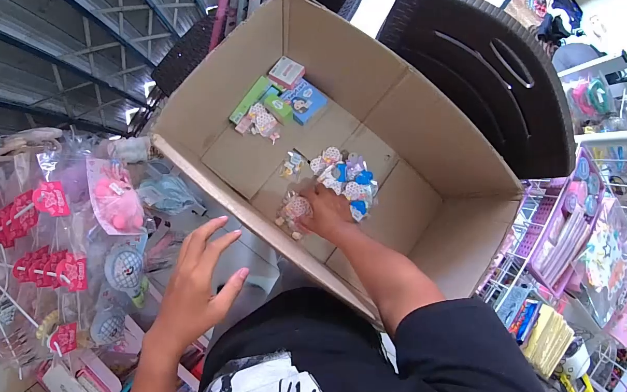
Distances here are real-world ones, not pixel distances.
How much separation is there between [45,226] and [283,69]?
1.927 ft

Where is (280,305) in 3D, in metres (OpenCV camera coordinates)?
(-0.070, 0.245, 0.688)

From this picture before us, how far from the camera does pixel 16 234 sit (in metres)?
0.27

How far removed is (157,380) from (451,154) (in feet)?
2.03

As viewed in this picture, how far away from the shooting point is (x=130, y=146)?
0.55 m

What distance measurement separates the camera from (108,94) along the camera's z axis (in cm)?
91.8

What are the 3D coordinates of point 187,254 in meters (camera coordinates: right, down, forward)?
(-0.155, 0.072, 0.368)

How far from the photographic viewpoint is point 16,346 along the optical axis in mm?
263

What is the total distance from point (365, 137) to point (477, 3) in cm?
45.7

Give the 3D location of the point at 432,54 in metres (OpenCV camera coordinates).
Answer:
(0.228, -0.260, 0.520)

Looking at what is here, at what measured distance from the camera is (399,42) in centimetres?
49.9

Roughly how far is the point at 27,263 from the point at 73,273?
6.9 cm

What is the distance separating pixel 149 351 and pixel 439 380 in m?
0.32

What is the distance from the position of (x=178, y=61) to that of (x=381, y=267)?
73.3 centimetres

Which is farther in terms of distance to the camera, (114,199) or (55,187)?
(114,199)

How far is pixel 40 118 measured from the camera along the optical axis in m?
0.66

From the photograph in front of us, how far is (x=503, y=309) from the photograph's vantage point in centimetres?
44.0

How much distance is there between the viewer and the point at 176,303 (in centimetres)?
33.3

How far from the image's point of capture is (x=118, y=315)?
1.267 ft
